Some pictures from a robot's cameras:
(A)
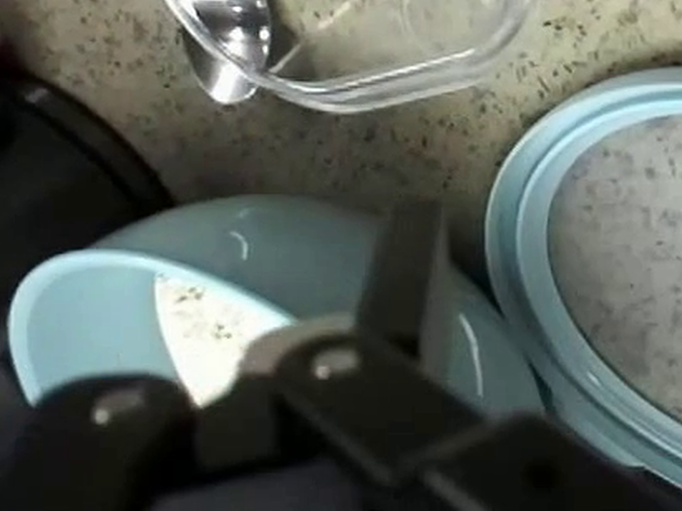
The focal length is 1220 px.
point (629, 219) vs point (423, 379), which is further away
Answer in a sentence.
Point (629, 219), it's more distant.
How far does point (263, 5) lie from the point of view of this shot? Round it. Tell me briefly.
43 cm, roughly.
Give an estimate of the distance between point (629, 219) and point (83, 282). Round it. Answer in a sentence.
I get 20 cm.
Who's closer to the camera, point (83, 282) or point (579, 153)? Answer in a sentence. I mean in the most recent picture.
It looks like point (579, 153) is nearer.
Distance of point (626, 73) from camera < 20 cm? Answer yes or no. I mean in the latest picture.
No.
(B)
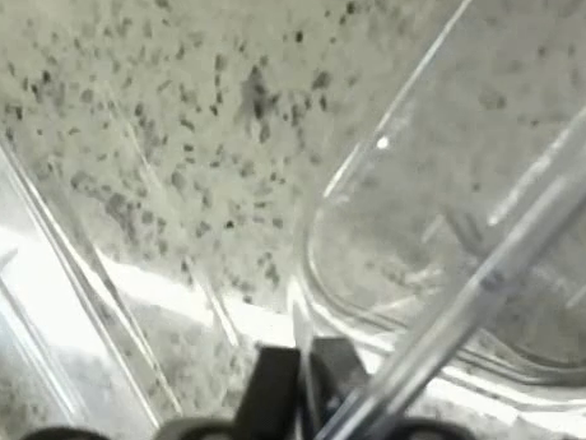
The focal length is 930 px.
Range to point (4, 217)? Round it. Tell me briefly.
25 cm or so.
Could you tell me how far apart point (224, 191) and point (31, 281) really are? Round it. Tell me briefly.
approx 6 cm
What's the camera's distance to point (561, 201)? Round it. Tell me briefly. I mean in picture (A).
Maybe 42 cm.
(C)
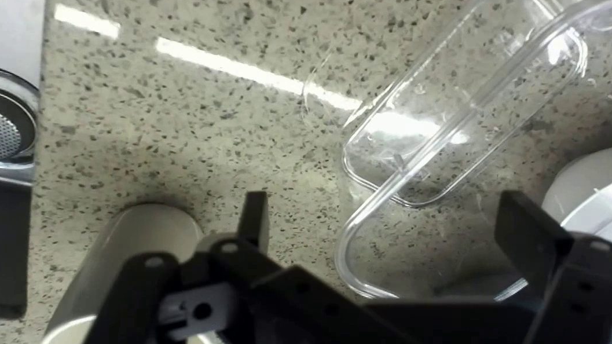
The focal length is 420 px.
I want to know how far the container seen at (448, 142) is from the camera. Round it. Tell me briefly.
Close to 28 cm.
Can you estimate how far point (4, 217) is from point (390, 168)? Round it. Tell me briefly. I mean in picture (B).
Looks like 10 cm.
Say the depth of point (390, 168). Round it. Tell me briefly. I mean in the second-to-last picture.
About 24 cm from the camera.
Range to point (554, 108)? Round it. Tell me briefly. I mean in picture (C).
Maybe 28 cm.
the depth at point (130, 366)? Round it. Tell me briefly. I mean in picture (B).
Depth: 27 cm.
